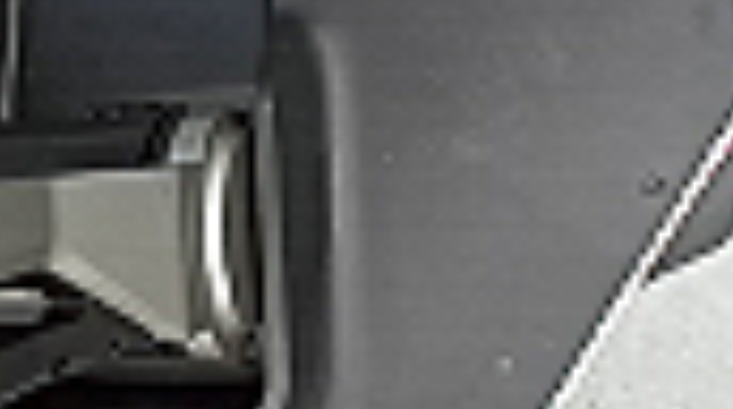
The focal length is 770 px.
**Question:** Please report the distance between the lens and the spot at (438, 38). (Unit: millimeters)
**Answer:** Close to 468 mm.

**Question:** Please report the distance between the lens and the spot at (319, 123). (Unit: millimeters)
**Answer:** Close to 471 mm.

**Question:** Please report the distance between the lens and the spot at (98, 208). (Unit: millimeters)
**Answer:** Close to 306 mm.

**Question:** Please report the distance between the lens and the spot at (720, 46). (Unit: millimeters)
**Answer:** Close to 445 mm.

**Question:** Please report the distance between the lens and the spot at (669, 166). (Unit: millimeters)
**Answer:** Close to 445 mm.

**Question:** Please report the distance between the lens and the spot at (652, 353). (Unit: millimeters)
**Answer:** Close to 656 mm.

